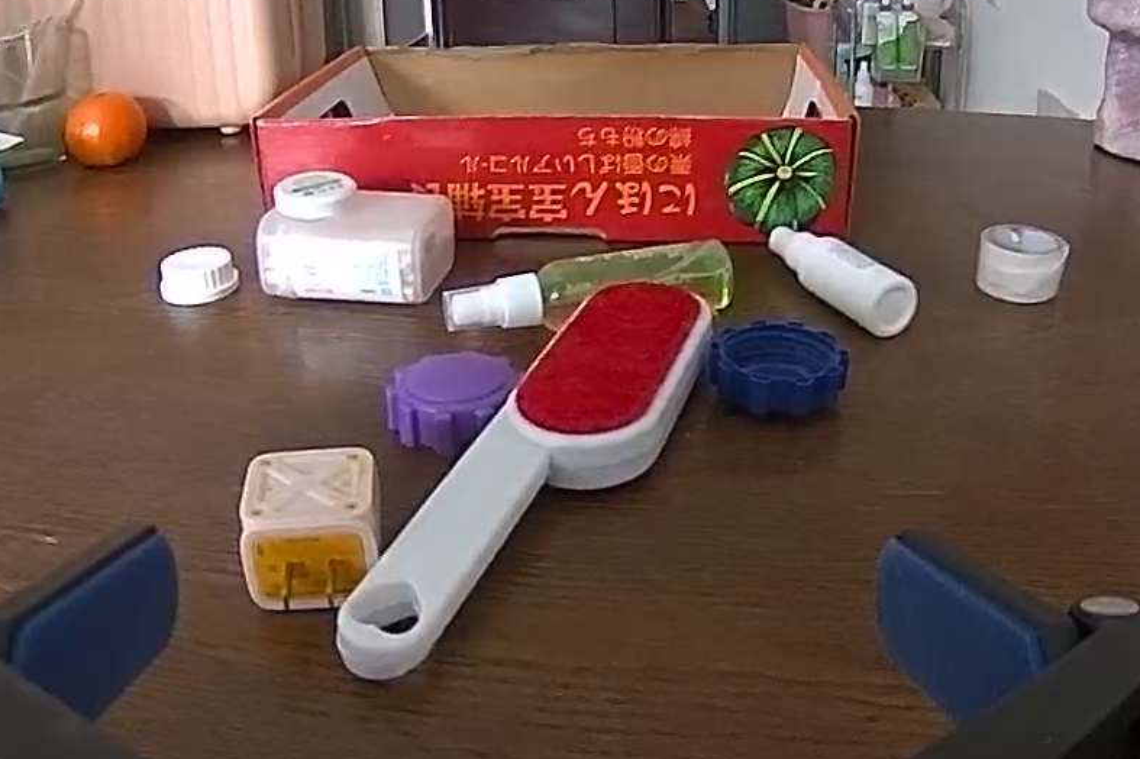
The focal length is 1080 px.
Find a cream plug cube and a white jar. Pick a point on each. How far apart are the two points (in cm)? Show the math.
Cream plug cube: pixel (307, 520), depth: about 29.9 cm
White jar: pixel (358, 245), depth: about 50.2 cm
Offset across the image: about 8.7 cm
Depth offset = 50.2 - 29.9 = 20.3 cm
Total distance = sqrt(offset across the image^2 + depth offset^2) = sqrt(8.7^2 + 20.3^2) = 22.1 cm
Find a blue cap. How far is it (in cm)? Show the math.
Location: (778, 368)
Edges: (706, 370), (849, 370)
Span in pixels = 849 - 706 = 143 px
Actual span: about 5.5 cm
Depth = focal length * actual span / span in pixels = 1080 * 5.5 / 143 = 41.5 cm
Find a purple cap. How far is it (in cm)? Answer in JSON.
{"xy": [449, 397], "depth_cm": 39.4}
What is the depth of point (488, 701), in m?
0.272
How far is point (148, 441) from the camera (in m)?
0.402
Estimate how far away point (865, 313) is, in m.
0.461
